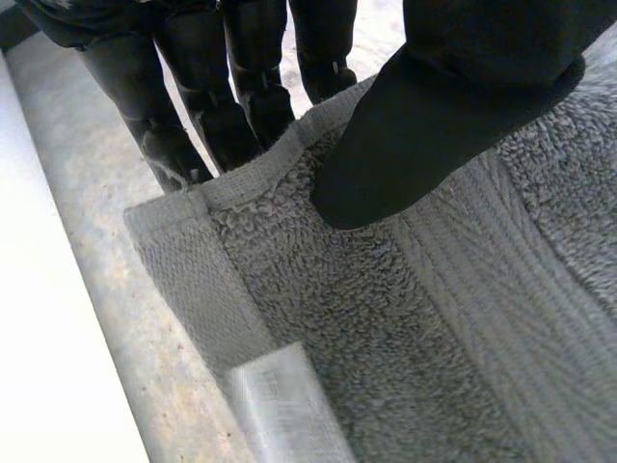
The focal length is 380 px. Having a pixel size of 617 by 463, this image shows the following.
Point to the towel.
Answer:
[386, 319]

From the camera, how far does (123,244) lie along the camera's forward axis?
0.677m

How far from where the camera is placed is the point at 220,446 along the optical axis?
505mm
